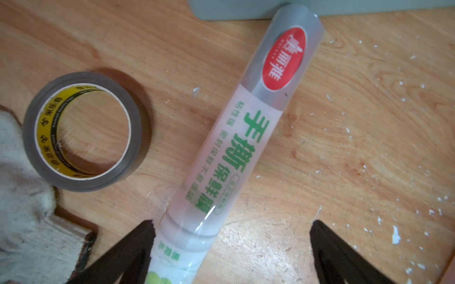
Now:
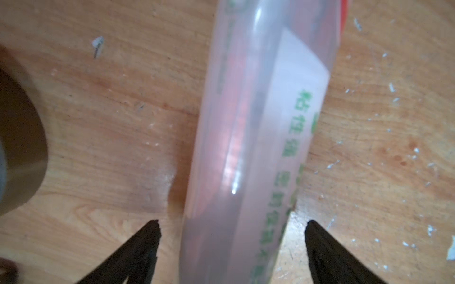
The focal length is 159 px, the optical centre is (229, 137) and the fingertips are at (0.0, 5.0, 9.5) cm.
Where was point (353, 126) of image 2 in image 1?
[329, 149]
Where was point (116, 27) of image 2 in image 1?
[207, 83]
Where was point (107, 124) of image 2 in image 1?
[190, 133]
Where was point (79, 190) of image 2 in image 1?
[162, 174]
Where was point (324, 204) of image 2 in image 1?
[315, 196]
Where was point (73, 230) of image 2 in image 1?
[149, 203]
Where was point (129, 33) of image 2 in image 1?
[213, 87]
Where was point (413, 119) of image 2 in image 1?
[361, 148]
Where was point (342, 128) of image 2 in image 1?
[323, 149]
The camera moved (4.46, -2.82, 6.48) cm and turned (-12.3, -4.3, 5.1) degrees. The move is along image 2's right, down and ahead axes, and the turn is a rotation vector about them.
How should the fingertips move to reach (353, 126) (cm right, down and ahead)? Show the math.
Match in image 1: (329, 149)
Lens distortion: small, but non-square pixels can throw off triangulation
Depth ≈ 9.8 cm
Right of the camera = (x − centre x) × depth ÷ focal length = (353 − 229) × 9.8 ÷ 159 = 7.6 cm
Down from the camera = (y − centre y) × depth ÷ focal length = (126 − 137) × 9.8 ÷ 159 = -0.7 cm
Offset = (right, down, depth) − fingertips = (7.6, -0.7, 9.8) − (0.0, 5.0, 9.5) = (7.6, -5.7, 0.3) cm
Between the fingers? no
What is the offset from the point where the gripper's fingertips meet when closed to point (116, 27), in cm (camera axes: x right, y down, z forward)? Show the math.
Match in image 1: (207, 83)
Lens distortion: small
Corrected for the turn = (207, 83) rotated by (12.3, 4.3, -5.1) degrees = (211, 44)
Parallax in x = 211 − 116 = 95 px
Pixels from centre = 211 − 229 = -18 px
Depth = (focal length × move right − pixels from centre × move ahead) ÷ parallax = (159 × 4.46 − (-18) × 6.48) ÷ 95 = (709.14 − (-116.64)) ÷ 95 = 825.78 ÷ 95 = 8.7 cm
Right of the camera ≈ -6.2 cm
Down from the camera ≈ -5.7 cm
Offset = (right, down, depth) − fingertips = (-6.2, -5.7, 8.7) − (0.0, 5.0, 9.5) = (-6.2, -10.7, -0.8) cm
Between the fingers? no
